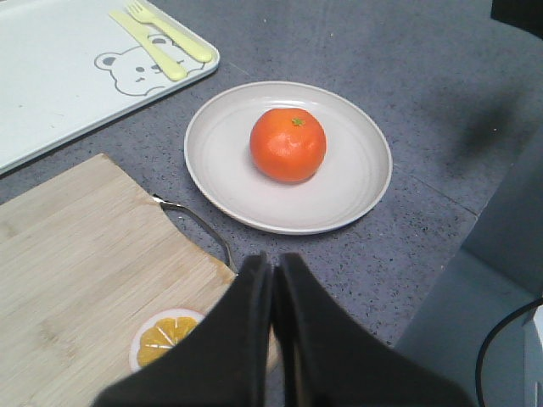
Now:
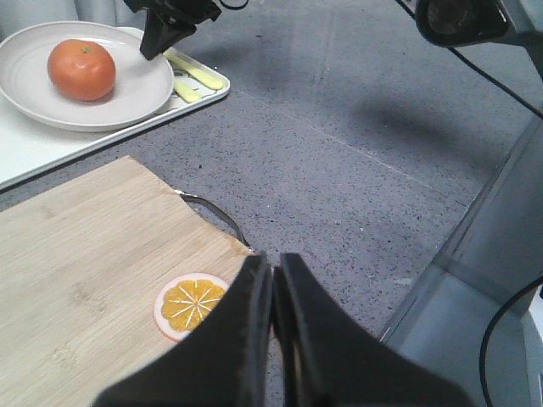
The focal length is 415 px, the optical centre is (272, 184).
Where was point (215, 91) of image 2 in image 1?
[203, 64]
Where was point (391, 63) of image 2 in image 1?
[403, 27]
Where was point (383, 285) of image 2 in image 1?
[383, 314]
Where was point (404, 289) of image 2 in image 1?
[405, 319]
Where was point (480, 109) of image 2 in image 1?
[498, 90]
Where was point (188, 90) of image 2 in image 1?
[172, 63]
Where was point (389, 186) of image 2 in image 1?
[393, 190]
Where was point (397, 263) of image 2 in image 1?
[399, 287]
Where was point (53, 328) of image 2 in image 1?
[17, 379]
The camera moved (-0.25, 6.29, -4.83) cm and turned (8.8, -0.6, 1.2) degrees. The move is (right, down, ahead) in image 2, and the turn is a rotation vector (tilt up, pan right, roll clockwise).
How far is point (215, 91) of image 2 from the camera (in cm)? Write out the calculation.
Same point in image 1: (203, 64)
Lens distortion: small
Without the rotation = (203, 64) rotated by (-8.8, 0.6, -1.2) degrees = (208, 132)
Shift in y = 132 - 91 = 41 px
Pixels from centre = 132 - 184 = -52 px
Depth = (focal length * move down - pixels from centre * move ahead) / shift = (415 * 6.29 - (-52) * (-4.83)) / 41 = (2610.35 - 251.16) / 41 = 2359.19 / 41 = 57.5 cm
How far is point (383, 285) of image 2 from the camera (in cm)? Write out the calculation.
Same point in image 1: (383, 314)
Lens distortion: small
Without the rotation = (383, 314) rotated by (-8.8, 0.6, -1.2) degrees = (398, 386)
Shift in y = 386 - 285 = 101 px
Pixels from centre = 386 - 184 = 202 px
Depth = (focal length * move down - pixels from centre * move ahead) / shift = (415 * 6.29 - 202 * (-4.83)) / 101 = (2610.35 - (-975.66)) / 101 = 3586.01 / 101 = 35.5 cm
